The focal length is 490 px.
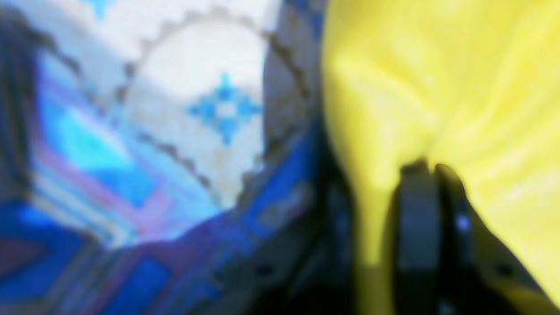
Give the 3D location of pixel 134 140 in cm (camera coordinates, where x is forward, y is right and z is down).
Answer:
(8.7, -2.2, -0.2)

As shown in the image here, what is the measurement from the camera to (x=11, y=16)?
0.254 ft

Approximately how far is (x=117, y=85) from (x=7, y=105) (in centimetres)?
1.4

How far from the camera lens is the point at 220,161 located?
0.095 m

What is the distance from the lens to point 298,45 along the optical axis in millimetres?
95

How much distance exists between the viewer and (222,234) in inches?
3.85

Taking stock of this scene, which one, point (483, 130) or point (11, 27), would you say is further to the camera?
point (483, 130)

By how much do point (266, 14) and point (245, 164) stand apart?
2.7 centimetres

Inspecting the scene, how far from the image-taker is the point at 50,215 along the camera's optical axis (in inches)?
3.34

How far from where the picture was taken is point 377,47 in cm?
9.4

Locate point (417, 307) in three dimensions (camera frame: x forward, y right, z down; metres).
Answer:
(0.088, 0.026, 0.028)

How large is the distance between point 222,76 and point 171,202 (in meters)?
0.024

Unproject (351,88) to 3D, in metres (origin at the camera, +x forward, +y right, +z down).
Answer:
(0.093, 0.014, -0.013)

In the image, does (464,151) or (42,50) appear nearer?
(42,50)

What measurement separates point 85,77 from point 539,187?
111 millimetres

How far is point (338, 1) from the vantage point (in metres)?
0.093

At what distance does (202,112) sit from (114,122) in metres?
0.014

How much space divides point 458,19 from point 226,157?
54mm

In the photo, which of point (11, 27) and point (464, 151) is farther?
point (464, 151)

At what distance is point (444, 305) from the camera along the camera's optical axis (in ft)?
0.293

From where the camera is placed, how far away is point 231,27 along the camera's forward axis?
9.0cm
